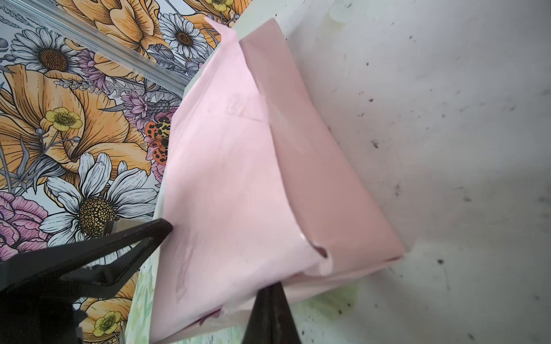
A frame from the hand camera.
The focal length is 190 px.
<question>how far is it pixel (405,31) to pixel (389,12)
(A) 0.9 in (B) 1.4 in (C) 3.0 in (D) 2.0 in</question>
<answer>(A)</answer>
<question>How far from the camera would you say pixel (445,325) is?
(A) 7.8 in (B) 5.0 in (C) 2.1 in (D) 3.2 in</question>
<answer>(D)</answer>
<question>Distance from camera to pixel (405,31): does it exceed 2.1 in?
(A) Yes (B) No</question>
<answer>(A)</answer>
